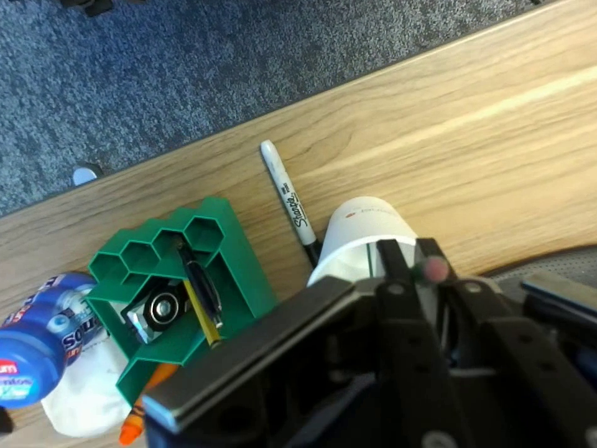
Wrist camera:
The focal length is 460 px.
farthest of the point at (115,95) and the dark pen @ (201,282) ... the point at (115,95)
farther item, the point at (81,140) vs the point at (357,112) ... the point at (81,140)
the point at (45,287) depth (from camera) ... 37cm
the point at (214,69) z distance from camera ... 109cm
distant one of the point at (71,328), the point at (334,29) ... the point at (334,29)
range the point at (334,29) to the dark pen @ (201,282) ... 90cm
